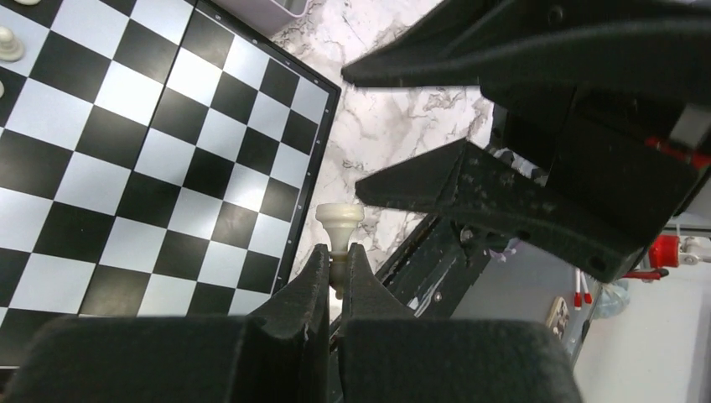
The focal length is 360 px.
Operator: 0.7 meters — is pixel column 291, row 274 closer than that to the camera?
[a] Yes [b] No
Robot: [a]
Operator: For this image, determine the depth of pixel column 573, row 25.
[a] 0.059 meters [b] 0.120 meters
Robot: [b]
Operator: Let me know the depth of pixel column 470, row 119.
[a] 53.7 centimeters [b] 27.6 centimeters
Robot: [a]
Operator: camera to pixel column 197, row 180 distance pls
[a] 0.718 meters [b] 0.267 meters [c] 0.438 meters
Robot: [b]
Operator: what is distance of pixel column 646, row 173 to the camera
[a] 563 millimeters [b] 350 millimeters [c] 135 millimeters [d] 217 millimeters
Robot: [c]
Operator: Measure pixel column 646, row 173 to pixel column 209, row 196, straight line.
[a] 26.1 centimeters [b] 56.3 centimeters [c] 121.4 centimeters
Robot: [a]
